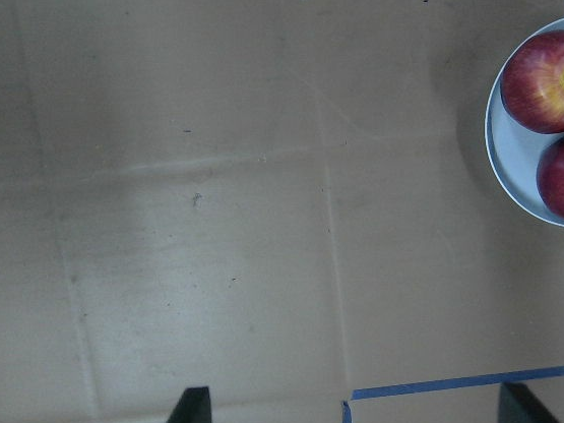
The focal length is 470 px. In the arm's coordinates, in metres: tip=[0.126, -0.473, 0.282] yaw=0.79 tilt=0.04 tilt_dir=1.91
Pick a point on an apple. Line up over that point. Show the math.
Apple: at (555, 83)
Spot straight below the gripper: (328, 267)
Error right in the image ~ 0.171 m
Error up in the image ~ 0.146 m
Image right, in the arm's axes = (cos(yaw), sin(yaw)) = (cos(0.79), sin(0.79)) = (0.704, 0.710)
Image up, in the arm's axes = (-sin(yaw), cos(yaw)) = (-0.710, 0.704)
Move = error right * image right + error up * image up = 0.171 * (0.704, 0.710) + 0.146 * (-0.710, 0.704) = (0.017, 0.224) m
Target = tip + move = (0.126, -0.473) + (0.017, 0.224) = (0.143, -0.249) m
Length of the move = sqrt(0.017**2 + 0.224**2) = 0.225 m
Lined up before the move (within 0.02 m)? 0.225 >= 0.02, so no
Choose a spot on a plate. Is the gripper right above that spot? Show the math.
Plate: at (514, 148)
Spot straight below the gripper: (328, 267)
Error right in the image ~ 0.169 m
Error up in the image ~ 0.104 m
Image right, in the arm's axes = (cos(yaw), sin(yaw)) = (cos(0.79), sin(0.79)) = (0.704, 0.710)
Image up, in the arm's axes = (-sin(yaw), cos(yaw)) = (-0.710, 0.704)
Move = error right * image right + error up * image up = 0.169 * (0.704, 0.710) + 0.104 * (-0.710, 0.704) = (0.045, 0.193) m
Target = tip + move = (0.126, -0.473) + (0.045, 0.193) = (0.171, -0.280) m
Length of the move = sqrt(0.045**2 + 0.193**2) = 0.198 m
Lined up (within 0.02 m)? 0.198 >= 0.02, so no
